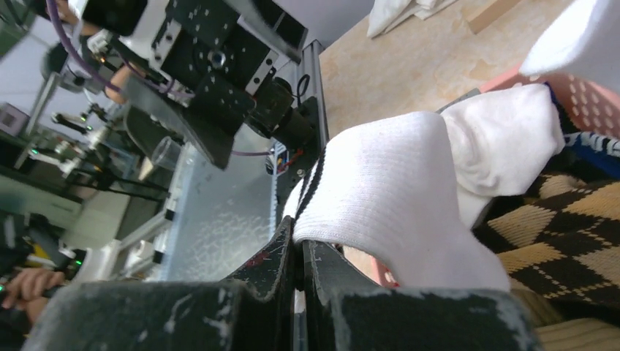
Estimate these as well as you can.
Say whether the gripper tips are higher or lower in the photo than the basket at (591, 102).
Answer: In the photo, the gripper tips appear lower than the basket at (591, 102).
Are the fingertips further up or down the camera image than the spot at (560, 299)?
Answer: The fingertips are further up in the camera image.
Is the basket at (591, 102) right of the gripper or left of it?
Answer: To bring the tool in line with the basket at (591, 102), nudge it right.
